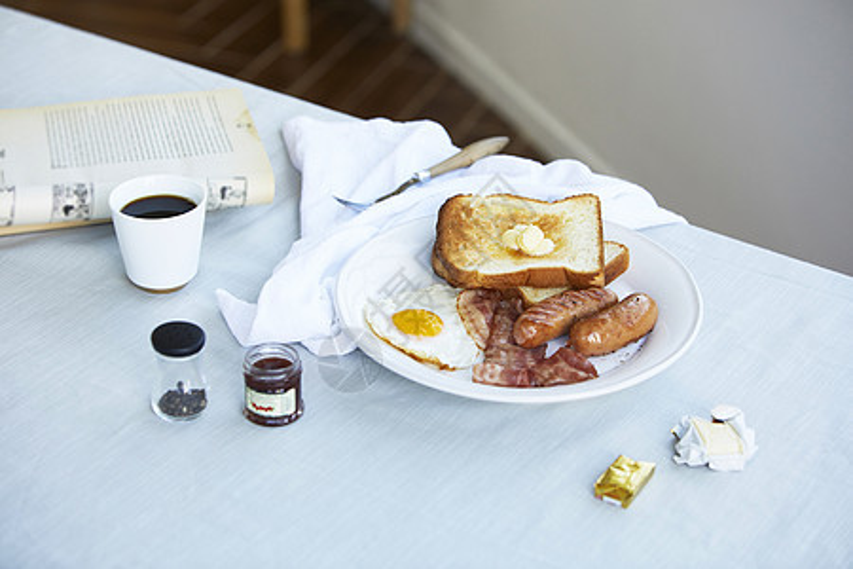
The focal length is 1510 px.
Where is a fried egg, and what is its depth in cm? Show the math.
Pixel: (423, 327)
Endpoints: (370, 300), (478, 353)
Apparent size = sqrt((478 - 370)**2 + (353 - 300)**2) = 120 px
True size ~ 8.3 cm
Distance = focal length * true size / apparent size = 1510 * 8.3 / 120 = 104.4 cm
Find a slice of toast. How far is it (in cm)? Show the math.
Pixel: (507, 264)
Endpoints: (436, 241), (603, 241)
Apparent size = 603 - 436 = 167 px
True size ~ 12.3 cm
Distance = focal length * true size / apparent size = 1510 * 12.3 / 167 = 111.2 cm
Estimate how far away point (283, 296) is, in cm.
106.8
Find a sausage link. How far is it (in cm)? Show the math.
Pixel: (560, 313)
Endpoints: (512, 334), (611, 291)
Apparent size = sqrt((611 - 512)**2 + (334 - 291)**2) = 108 px
True size ~ 7.5 cm
Distance = focal length * true size / apparent size = 1510 * 7.5 / 108 = 104.9 cm
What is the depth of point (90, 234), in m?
1.161
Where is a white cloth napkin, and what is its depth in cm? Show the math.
Pixel: (376, 175)
Endpoints: (217, 293), (645, 190)
Apparent size = sqrt((645 - 217)**2 + (293 - 190)**2) = 440 px
True size ~ 35.3 cm
Distance = focal length * true size / apparent size = 1510 * 35.3 / 440 = 121.1 cm
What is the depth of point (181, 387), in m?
1.009
